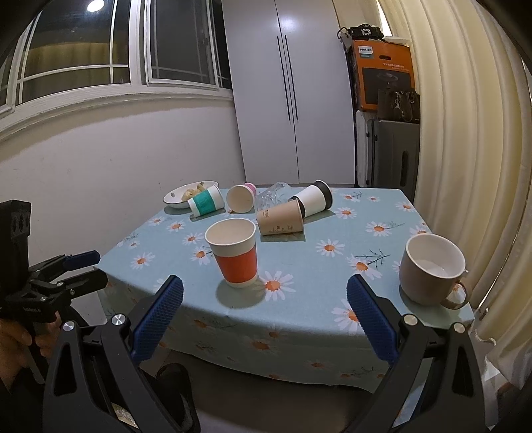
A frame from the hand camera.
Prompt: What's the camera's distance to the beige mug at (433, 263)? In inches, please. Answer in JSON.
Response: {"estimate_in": 9.2}

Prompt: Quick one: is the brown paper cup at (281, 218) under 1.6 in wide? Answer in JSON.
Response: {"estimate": false}

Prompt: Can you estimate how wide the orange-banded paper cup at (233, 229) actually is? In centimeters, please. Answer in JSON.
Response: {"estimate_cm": 6.0}

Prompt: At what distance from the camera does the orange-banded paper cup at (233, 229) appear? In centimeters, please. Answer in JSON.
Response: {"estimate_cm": 31.3}

